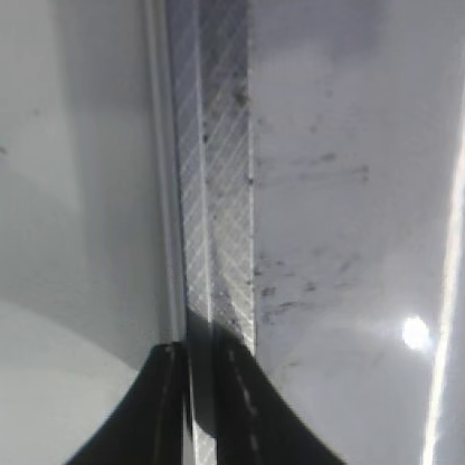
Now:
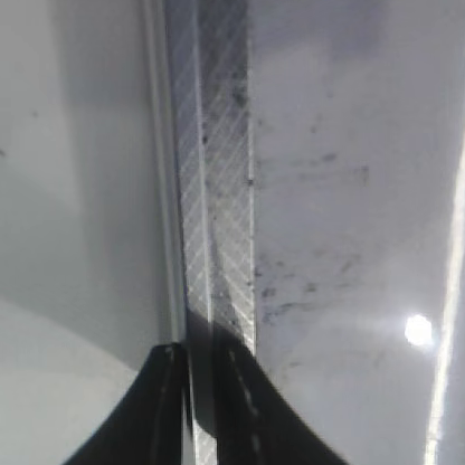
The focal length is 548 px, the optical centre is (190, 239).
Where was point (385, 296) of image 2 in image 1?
[381, 296]
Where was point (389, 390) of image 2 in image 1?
[386, 389]
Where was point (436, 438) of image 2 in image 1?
[434, 439]
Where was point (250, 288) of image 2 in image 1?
[250, 287]
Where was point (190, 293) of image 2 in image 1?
[190, 292]
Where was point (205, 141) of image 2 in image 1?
[205, 140]
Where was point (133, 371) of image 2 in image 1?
[133, 370]
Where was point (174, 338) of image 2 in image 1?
[174, 337]
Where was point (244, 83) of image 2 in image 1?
[244, 82]
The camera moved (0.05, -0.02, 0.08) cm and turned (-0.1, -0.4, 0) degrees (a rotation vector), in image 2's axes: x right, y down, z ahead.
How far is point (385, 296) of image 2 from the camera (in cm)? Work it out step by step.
In image 1: (381, 296)
Lens distortion: small
Corrected for the turn = (381, 296) rotated by (0.1, 0.4, 0) degrees = (385, 295)
Parallax in y = 295 - 296 = -1 px, too small to triangulate
Depth: about 12.8 cm
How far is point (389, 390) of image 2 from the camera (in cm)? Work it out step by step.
In image 1: (386, 389)
Lens distortion: small
Corrected for the turn = (386, 389) rotated by (0.1, 0.4, 0) degrees = (390, 388)
Parallax in y = 388 - 390 = -2 px, too small to triangulate
Depth: about 14.0 cm
